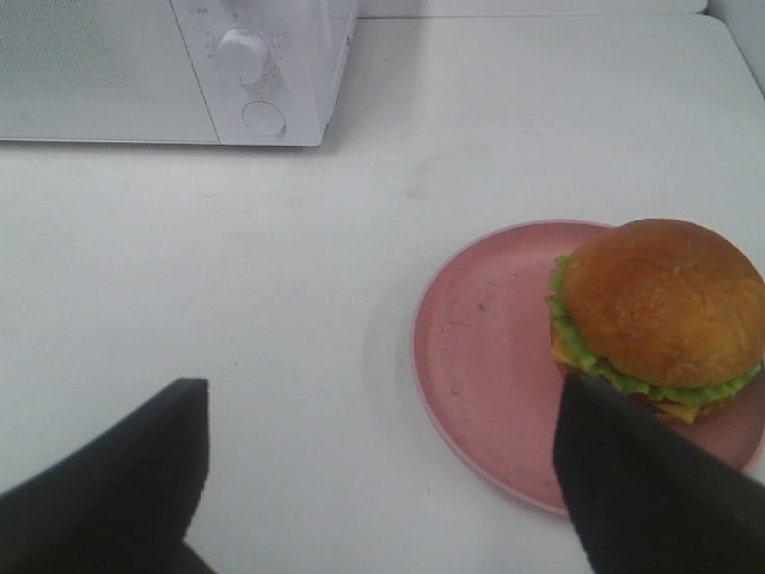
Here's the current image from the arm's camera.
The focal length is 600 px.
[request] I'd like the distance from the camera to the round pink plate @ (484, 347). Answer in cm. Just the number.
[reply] 40
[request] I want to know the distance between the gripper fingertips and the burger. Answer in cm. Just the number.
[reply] 23
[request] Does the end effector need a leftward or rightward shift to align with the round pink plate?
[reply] right
